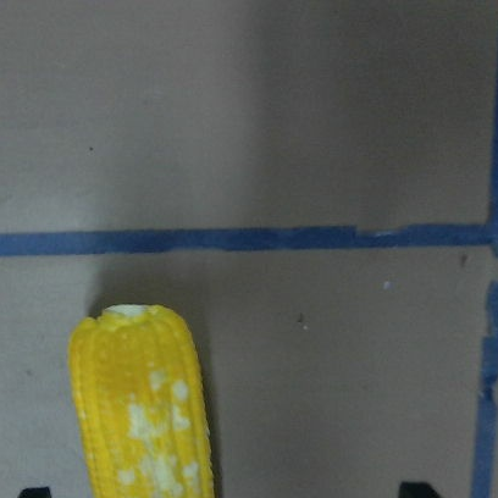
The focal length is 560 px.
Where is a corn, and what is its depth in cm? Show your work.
Position in the image: (133, 360)
Opposite edges: (86, 456), (208, 440)
Apparent size = sqrt((208 - 86)^2 + (456 - 440)^2) = 123 px
True size: about 4.9 cm
Distance from the camera = focal length * true size / apparent size = 560 * 4.9 / 123 = 22.3 cm
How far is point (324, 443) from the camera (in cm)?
25.6
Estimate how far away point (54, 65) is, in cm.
21.6
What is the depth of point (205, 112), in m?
0.220
